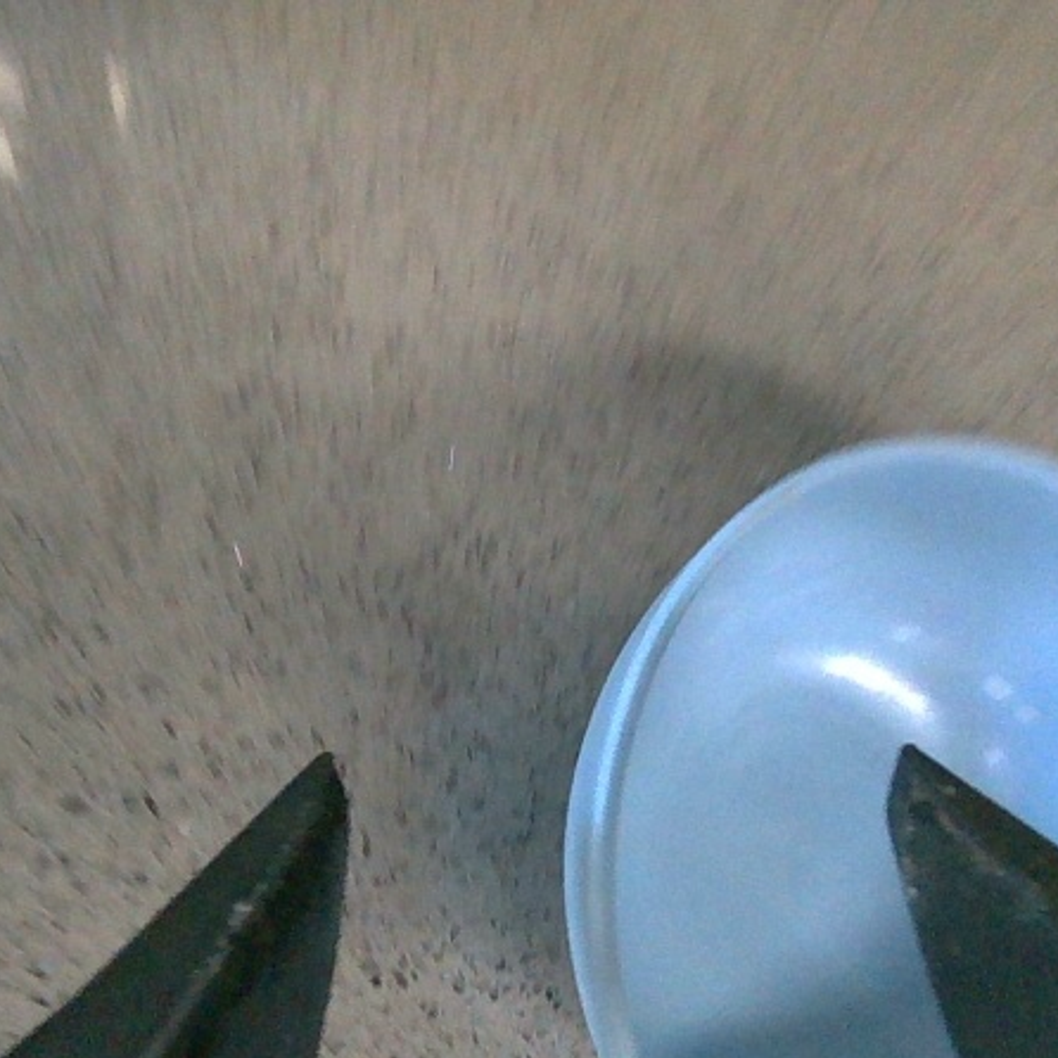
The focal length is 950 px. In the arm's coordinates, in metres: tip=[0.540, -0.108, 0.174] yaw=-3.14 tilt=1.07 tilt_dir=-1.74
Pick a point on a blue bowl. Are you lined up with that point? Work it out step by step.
Blue bowl: at (957, 598)
Where the gripper would land if lowered straight down: (412, 924)
Error right in the image ≈ 0.099 m
Error up in the image ≈ 0.063 m
Image right, in the arm's axes = (cos(yaw), sin(yaw)) = (cos(-3.14), sin(-3.14)) = (-1.000, -0.002)
Image up, in the arm's axes = (-sin(yaw), cos(yaw)) = (0.002, -1.000)
Move = error right × image right + error up × image up = 0.099 × (-1.000, -0.002) + 0.063 × (0.002, -1.000) = (-0.099, -0.063) m
New position = tip + move = (0.540, -0.108) + (-0.099, -0.063) = (0.441, -0.171) m
Length of the move = √((-0.099)² + (-0.063)²) = 0.117 m
Lined up (within 0.02 m)? 0.117 ≥ 0.02, so no
